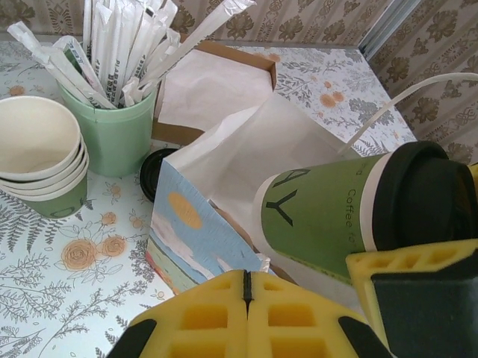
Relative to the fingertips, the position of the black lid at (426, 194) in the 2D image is higher.
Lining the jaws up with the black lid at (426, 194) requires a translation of 8.0cm to the right and 1.0cm up.
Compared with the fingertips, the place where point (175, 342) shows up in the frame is lower.
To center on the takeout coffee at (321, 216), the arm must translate right.
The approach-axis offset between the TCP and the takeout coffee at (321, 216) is 6.3cm.
